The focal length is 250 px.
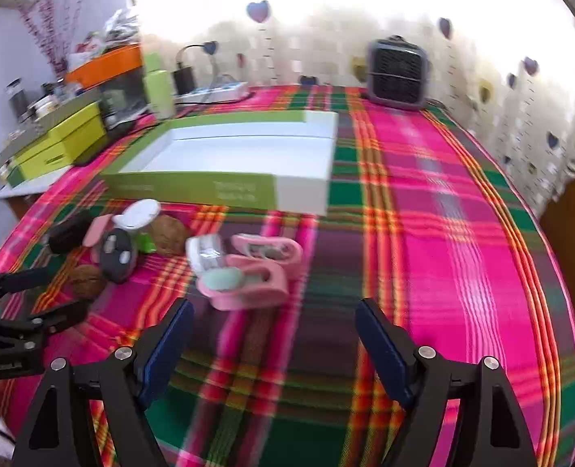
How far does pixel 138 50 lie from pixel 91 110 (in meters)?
0.231

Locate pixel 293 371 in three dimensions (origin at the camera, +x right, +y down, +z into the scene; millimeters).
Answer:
(4, 71, 115)

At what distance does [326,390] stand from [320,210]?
0.419ft

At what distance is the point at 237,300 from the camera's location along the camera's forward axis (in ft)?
0.445

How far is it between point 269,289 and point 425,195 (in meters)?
0.172

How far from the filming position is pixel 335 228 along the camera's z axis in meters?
0.185

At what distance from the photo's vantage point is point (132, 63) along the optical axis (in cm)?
46.6

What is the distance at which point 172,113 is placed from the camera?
43.3 cm

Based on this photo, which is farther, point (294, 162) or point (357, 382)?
point (294, 162)

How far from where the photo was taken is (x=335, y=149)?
0.273 metres

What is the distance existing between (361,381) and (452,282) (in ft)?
0.304

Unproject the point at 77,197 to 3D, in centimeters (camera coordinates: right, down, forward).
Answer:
(-30.3, -5.4, 26.4)

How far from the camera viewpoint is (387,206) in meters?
0.198

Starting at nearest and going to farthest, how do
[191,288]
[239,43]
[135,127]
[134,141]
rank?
[191,288]
[134,141]
[135,127]
[239,43]

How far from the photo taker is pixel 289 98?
0.448 m

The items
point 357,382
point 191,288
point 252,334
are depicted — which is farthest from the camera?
point 191,288

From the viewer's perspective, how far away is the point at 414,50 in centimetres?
30.2

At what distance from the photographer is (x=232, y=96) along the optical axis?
0.468 m

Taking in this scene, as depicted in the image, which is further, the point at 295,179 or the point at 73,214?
the point at 73,214

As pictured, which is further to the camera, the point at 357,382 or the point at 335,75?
the point at 335,75

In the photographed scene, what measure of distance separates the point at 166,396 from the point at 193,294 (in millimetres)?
69

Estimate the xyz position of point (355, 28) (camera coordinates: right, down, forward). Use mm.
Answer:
(170, -486, 430)

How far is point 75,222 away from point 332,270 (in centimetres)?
24.1
